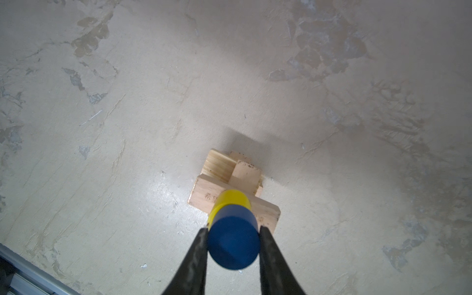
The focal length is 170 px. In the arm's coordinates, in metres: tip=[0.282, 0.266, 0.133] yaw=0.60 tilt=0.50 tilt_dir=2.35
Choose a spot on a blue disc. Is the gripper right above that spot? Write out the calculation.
Blue disc: pixel (233, 235)
Going straight down, the gripper lands at: (231, 240)
Error right in the picture: about 0.001 m
Error up in the picture: about 0.004 m
Picture right, in the arm's axes = (cos(yaw), sin(yaw)) = (cos(0.60), sin(0.60)) = (0.825, 0.565)
Picture up, in the arm's axes = (-sin(yaw), cos(yaw)) = (-0.565, 0.825)
Move = error right * picture right + error up * picture up = 0.001 * (0.825, 0.565) + 0.004 * (-0.565, 0.825) = (-0.001, 0.004) m
Goal = tip + move = (0.282, 0.266) + (-0.001, 0.004) = (0.281, 0.270) m
Length of the move = sqrt((-0.001)^2 + 0.004^2) = 0.004 m
Lined up (within 0.02 m)? 0.004 < 0.02, so yes
